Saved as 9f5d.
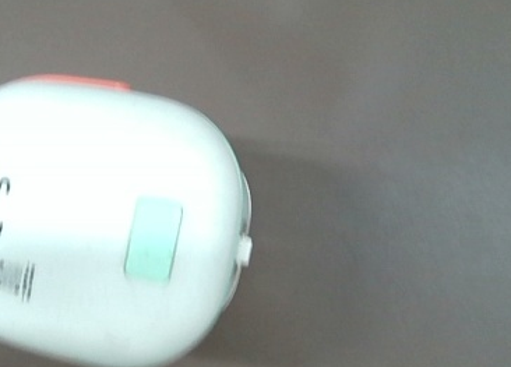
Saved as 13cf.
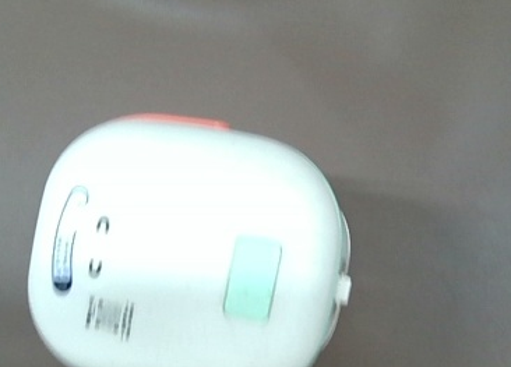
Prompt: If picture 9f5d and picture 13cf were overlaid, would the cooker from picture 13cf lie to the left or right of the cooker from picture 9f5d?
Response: right

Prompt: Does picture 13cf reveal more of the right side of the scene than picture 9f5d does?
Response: no

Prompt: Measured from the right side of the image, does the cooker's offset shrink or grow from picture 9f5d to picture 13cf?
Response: shrink

